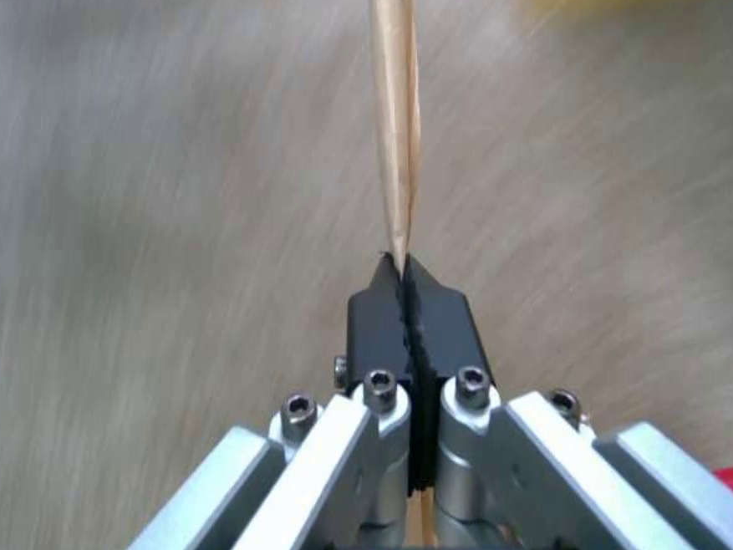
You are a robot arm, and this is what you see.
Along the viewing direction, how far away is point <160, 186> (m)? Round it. 0.24 metres, roughly.
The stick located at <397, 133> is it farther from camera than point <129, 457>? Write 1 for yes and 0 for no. 0
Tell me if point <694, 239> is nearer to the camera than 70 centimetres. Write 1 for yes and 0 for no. 1
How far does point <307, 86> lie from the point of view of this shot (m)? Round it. I'd estimate 0.28 metres.
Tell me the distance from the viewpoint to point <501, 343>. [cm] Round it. It's 23 centimetres away.
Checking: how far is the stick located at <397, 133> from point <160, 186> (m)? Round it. About 0.18 metres, straight-line.
